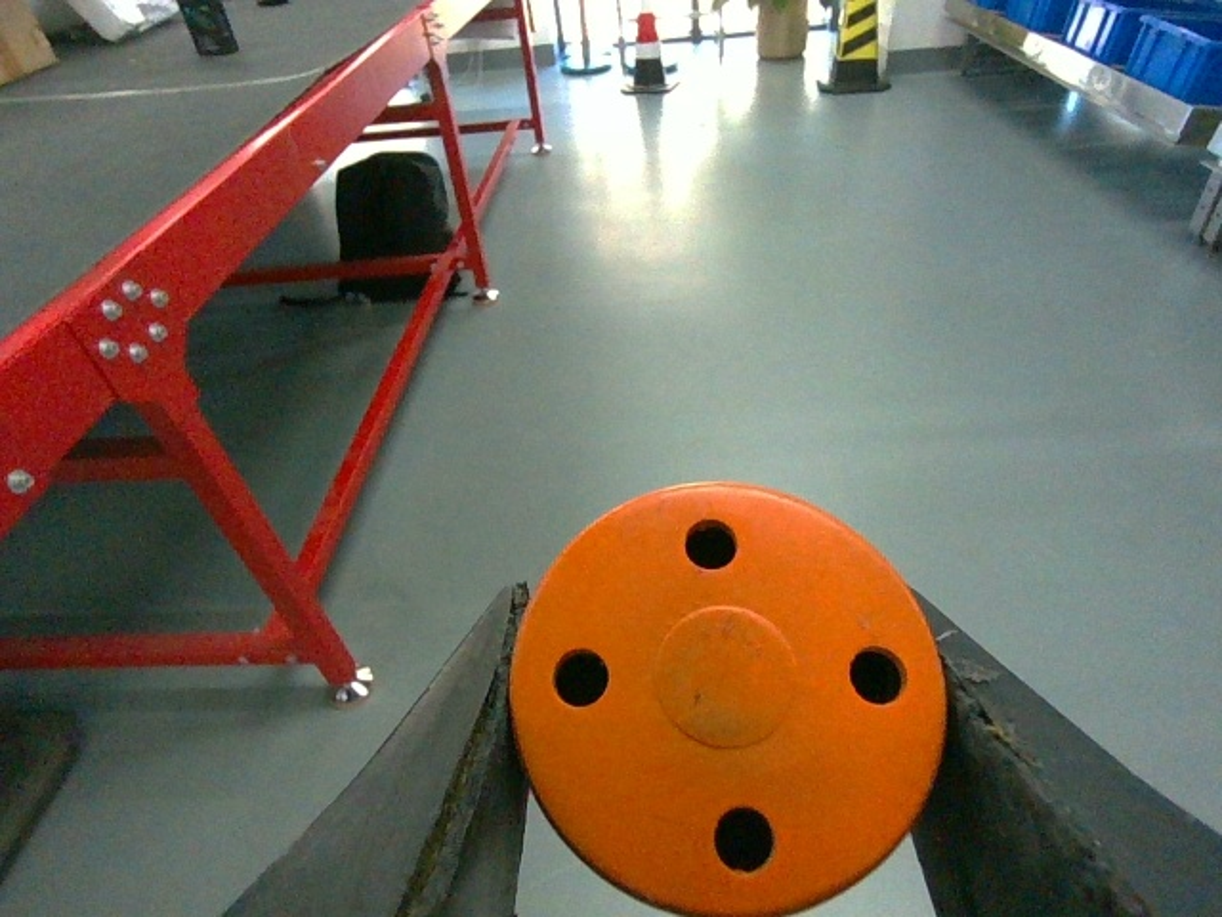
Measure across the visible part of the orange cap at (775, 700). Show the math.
Actual size ≈ 4.3 cm
Endpoints: (510, 694), (943, 705)
Apparent size = sqrt((943 - 510)^2 + (705 - 694)^2) = 433 px
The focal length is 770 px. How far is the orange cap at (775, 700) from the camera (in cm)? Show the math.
Depth = focal length * actual size / apparent size = 770 * 4.3 / 433 = 7.6 cm
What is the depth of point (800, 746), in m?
0.072
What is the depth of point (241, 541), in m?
1.009
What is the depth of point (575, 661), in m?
0.078
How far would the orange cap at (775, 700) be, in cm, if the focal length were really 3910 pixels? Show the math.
Depth = focal length * actual size / apparent size = 3910 * 4.3 / 433 = 38.8 cm
